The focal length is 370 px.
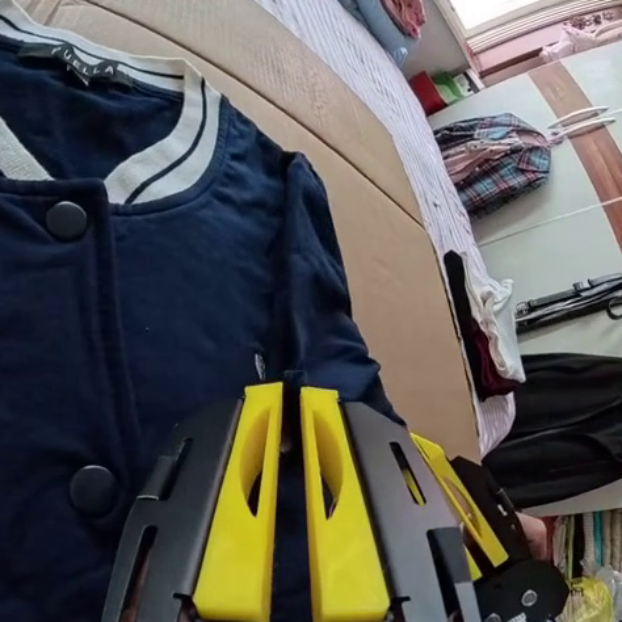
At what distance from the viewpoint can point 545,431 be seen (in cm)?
199.0

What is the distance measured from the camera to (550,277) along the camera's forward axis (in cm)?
234.0

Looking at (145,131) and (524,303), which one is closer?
(145,131)

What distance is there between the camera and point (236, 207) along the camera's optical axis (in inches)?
13.18

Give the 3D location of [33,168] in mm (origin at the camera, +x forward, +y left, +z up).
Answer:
(178, 161, 94)

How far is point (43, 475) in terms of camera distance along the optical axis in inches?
5.16

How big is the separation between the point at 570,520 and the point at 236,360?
304.7cm

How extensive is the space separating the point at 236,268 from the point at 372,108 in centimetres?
107.5

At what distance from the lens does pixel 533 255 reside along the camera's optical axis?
244.1 centimetres

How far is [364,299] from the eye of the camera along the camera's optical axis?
1.689 feet

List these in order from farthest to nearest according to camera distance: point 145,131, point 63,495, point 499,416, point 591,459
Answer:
point 591,459 > point 499,416 > point 145,131 > point 63,495

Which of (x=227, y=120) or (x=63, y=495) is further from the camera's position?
(x=227, y=120)

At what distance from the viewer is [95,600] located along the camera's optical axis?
0.389 feet

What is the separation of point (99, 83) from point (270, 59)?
41.4cm

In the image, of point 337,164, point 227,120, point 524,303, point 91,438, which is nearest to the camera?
point 91,438

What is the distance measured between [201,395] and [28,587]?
150mm

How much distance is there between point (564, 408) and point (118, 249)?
251.8 cm

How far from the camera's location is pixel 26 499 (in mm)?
121

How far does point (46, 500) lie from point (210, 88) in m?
0.398

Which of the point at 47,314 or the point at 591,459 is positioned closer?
the point at 47,314

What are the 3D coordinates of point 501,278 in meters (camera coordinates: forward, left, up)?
(2.552, -1.395, 0.281)

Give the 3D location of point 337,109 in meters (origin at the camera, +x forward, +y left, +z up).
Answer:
(0.737, -0.061, 0.428)

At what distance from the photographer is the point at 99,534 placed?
137 mm
